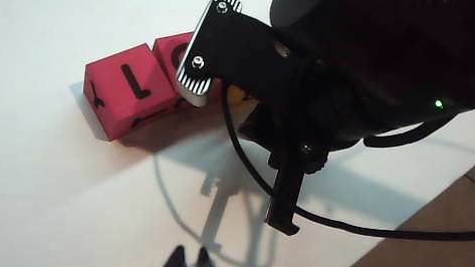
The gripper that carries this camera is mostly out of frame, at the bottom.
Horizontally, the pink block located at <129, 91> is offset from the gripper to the left.
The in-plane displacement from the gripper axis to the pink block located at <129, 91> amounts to 6.7 centimeters left and 8.1 centimeters down.
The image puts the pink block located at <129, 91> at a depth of 31.9 centimeters.
